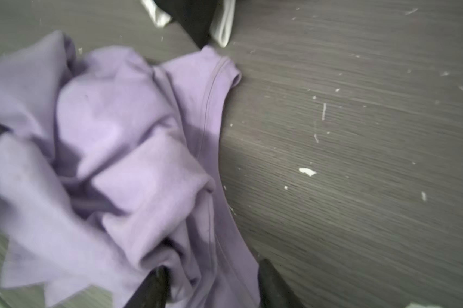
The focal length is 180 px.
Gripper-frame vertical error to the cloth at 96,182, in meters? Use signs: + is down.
-0.026

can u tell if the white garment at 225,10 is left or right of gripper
right

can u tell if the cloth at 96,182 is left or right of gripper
left

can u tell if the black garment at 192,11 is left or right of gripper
left

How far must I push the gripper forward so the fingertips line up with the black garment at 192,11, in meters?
0.162

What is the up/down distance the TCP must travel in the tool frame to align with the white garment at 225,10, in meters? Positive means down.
-0.137

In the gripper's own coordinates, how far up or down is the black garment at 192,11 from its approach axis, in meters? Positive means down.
-0.132

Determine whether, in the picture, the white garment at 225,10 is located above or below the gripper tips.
above

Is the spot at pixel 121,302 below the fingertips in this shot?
yes

